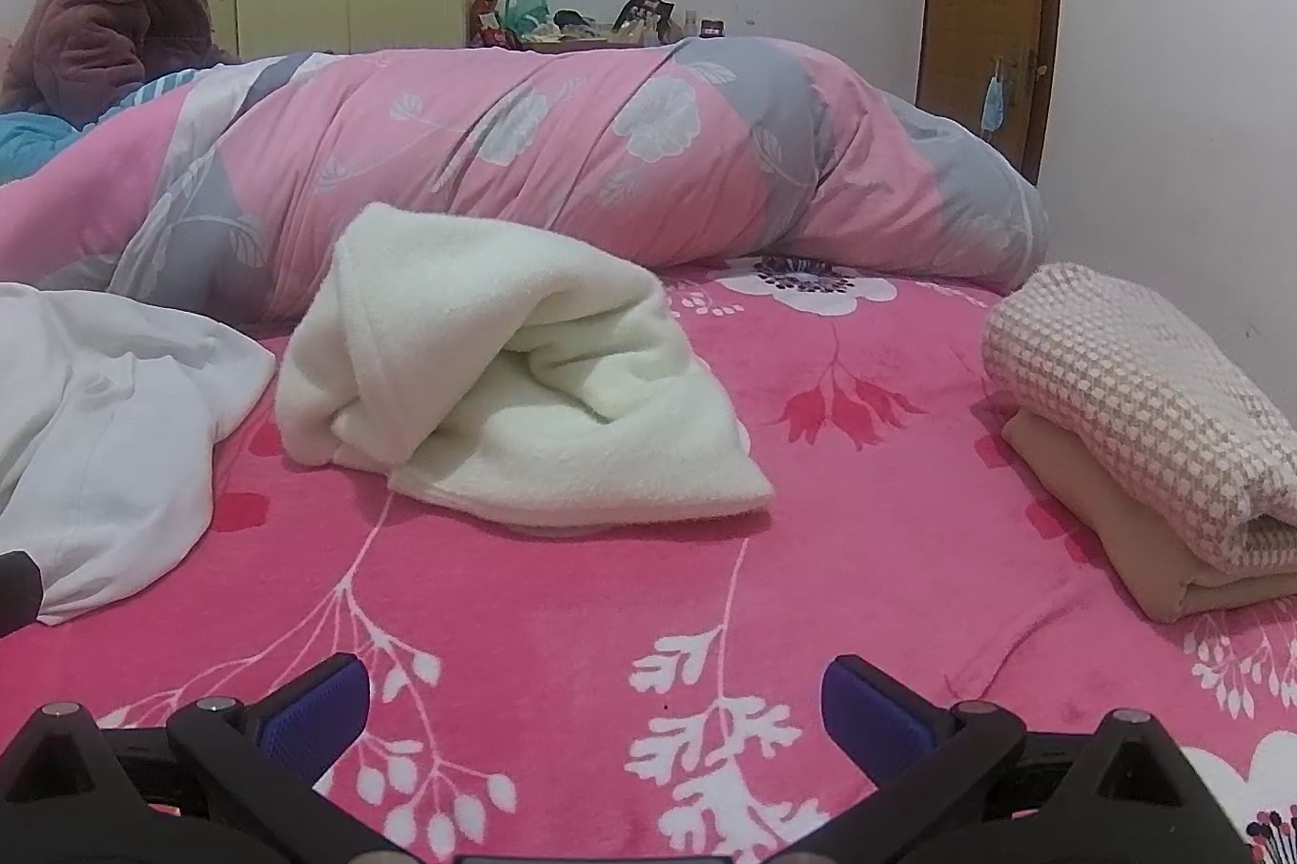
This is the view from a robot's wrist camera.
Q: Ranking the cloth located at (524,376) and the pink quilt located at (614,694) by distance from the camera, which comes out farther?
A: It would be the cloth.
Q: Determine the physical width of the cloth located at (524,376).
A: Probably around 17.9 centimeters.
